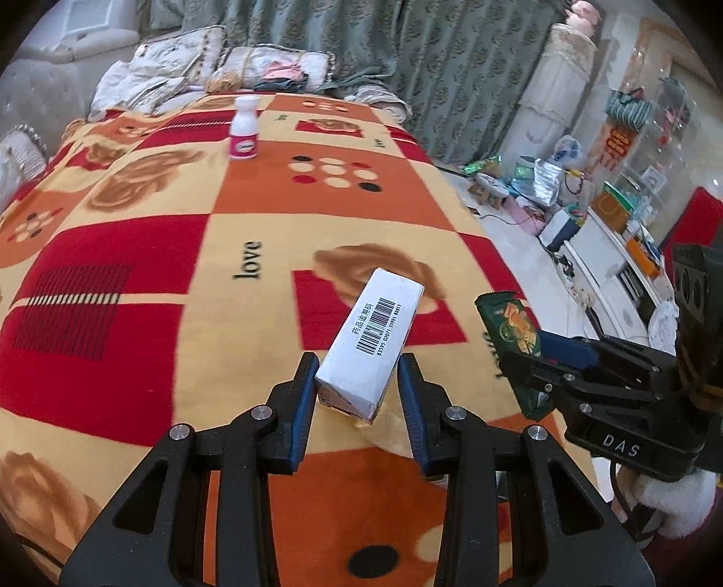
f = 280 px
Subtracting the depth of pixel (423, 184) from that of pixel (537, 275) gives 0.9 m.
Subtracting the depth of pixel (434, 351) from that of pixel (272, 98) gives 0.5 m.
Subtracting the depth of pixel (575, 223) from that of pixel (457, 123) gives 0.4 m.
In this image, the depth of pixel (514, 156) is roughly 1.8 m.
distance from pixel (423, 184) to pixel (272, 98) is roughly 0.6 m
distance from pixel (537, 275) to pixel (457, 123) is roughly 1.4 m
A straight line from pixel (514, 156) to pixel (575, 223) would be 0.8 m long.
